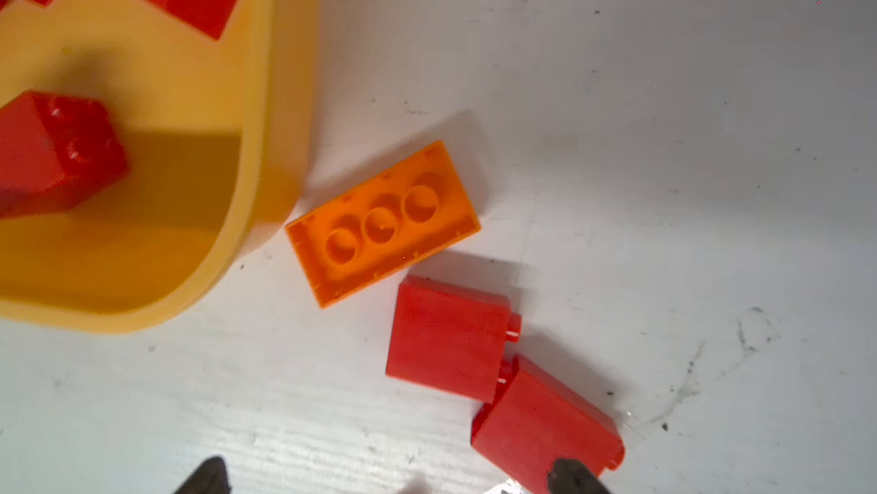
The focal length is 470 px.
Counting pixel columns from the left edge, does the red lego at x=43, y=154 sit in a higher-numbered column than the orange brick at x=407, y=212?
no
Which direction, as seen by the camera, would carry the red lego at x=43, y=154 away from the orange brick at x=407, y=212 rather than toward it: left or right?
left
